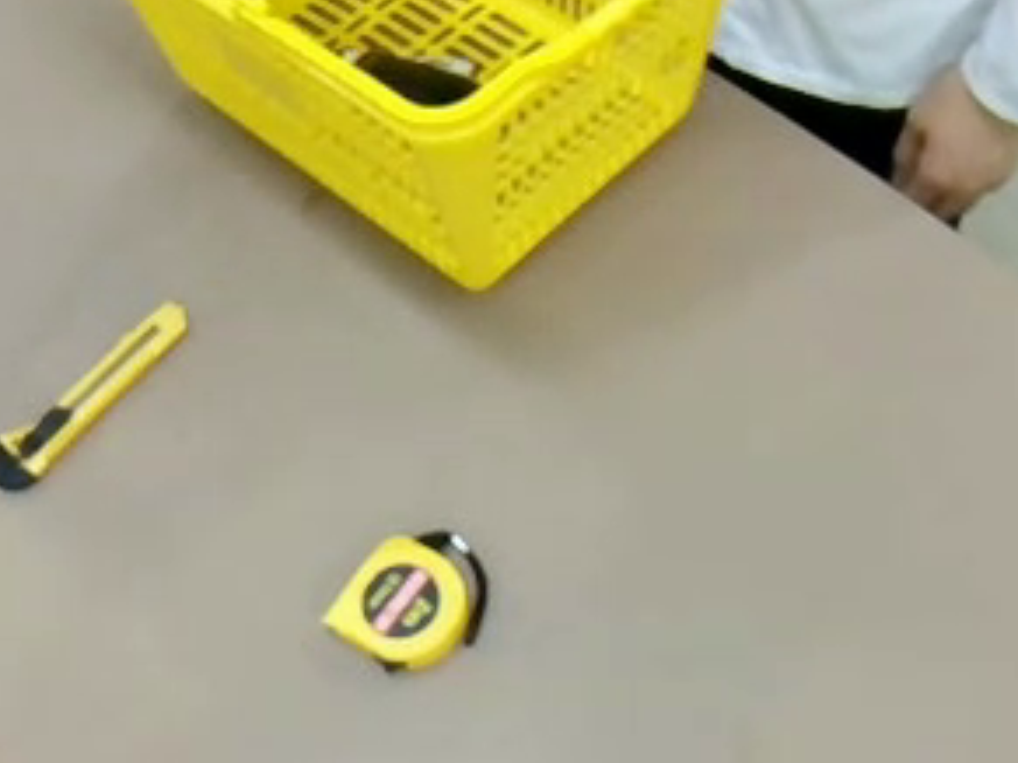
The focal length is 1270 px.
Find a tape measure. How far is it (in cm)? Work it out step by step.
Pixel: (411, 600)
Edges: (375, 658), (463, 540)
Size in pixels = √((463 − 375)² + (658 − 540)²) = 147 px
True size ≈ 7.4 cm
Distance from the camera = focal length × true size ÷ size in pixels = 1270 × 7.4 ÷ 147 = 63.9 cm
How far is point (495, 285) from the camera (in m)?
0.704
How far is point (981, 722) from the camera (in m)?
0.592
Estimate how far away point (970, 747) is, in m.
0.587
